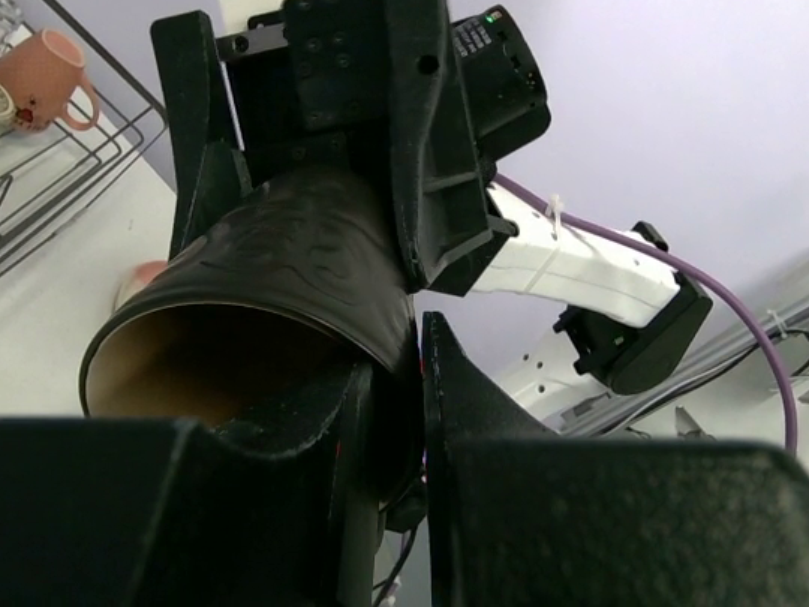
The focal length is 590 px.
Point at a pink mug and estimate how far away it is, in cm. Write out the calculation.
Pixel: (44, 68)
Edge pixels: (25, 41), (65, 122)
Size in pixels = sqrt((65 - 25)^2 + (122 - 41)^2) = 90 px
Actual size: about 8.9 cm
Distance = focal length * actual size / size in pixels = 590 * 8.9 / 90 = 58.3 cm
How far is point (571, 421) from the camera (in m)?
0.87
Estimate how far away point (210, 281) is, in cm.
10.0
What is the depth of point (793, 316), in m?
0.82
